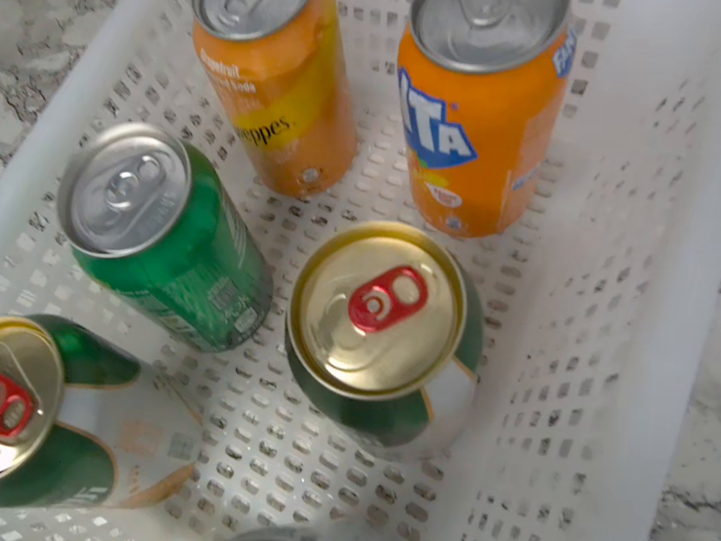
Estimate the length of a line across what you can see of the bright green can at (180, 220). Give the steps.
True span ≈ 5.7 cm
Opposite edges: (127, 299), (215, 171)
Span in pixels = √((215 - 127)² + (299 - 171)²) = 155 px
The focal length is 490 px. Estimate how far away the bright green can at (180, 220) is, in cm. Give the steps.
Distance from the camera = focal length × true span / span in pixels = 490 × 5.7 / 155 = 18.0 cm
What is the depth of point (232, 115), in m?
0.24
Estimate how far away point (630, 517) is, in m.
0.13
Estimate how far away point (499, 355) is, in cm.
24.8
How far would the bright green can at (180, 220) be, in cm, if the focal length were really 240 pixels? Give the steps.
Distance from the camera = focal length × true span / span in pixels = 240 × 5.7 / 155 = 8.8 cm
